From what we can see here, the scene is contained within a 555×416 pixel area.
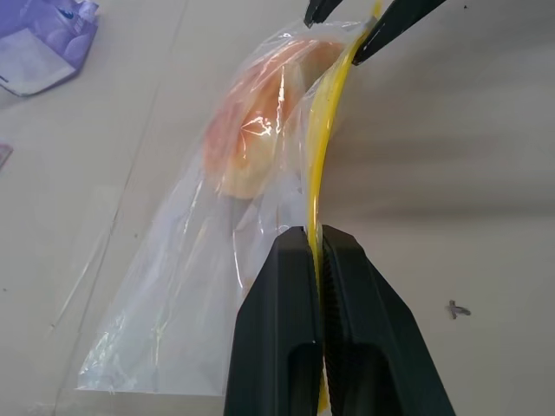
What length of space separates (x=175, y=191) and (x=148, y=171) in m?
0.036

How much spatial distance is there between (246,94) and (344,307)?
0.146 meters

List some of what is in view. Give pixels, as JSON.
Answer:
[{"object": "clear plastic bag", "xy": [174, 295]}]

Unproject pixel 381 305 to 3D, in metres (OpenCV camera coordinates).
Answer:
(0.020, 0.019, 0.066)

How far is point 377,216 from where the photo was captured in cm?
16.0

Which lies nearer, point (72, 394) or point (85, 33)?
point (72, 394)

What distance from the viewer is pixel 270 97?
17.1 centimetres

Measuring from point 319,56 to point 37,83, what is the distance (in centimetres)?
34.4

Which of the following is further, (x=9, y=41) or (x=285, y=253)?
(x=9, y=41)

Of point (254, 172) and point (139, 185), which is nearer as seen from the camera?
point (254, 172)

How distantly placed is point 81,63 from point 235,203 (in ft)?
0.947

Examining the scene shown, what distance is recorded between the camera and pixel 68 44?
335mm

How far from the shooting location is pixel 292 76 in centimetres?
16.7

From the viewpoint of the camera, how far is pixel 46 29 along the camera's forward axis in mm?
313

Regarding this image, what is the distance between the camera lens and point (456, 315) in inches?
5.13

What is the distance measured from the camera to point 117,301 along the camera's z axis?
0.204 m

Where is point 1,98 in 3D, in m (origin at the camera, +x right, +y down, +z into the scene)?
(-0.319, -0.130, 0.388)

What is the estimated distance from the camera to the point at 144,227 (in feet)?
0.724
